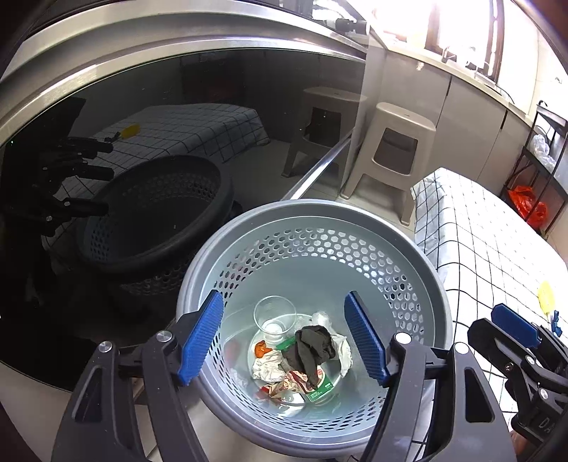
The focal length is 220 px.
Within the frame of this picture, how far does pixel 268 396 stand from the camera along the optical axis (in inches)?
11.66

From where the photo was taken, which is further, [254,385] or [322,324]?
[322,324]

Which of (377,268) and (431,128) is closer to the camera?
(377,268)

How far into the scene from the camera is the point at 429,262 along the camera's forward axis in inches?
8.08

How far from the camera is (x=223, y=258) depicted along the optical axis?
0.219 metres

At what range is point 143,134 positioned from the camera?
48.6cm

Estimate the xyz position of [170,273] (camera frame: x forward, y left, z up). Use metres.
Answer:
(0.213, 0.124, -0.039)

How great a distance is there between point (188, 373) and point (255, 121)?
0.673 meters

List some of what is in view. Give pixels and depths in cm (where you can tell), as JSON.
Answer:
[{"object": "beige plastic stool", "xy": [394, 149], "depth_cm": 75.6}, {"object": "clear plastic cup", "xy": [275, 318]}, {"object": "grey perforated trash basket", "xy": [419, 256], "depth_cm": 21.2}, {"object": "dark grey cloth", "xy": [312, 348], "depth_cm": 30.0}]

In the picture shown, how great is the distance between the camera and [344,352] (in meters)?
0.333

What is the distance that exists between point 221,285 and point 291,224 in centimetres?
11.2

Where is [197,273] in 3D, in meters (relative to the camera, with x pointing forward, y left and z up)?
(0.180, 0.077, -0.031)

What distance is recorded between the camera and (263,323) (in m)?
0.355

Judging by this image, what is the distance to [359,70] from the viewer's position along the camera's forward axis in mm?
449

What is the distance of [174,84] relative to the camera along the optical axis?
0.929 meters

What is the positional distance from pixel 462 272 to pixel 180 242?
35.2 cm

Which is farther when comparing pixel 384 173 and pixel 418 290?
pixel 384 173

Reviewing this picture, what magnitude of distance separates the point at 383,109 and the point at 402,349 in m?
0.915
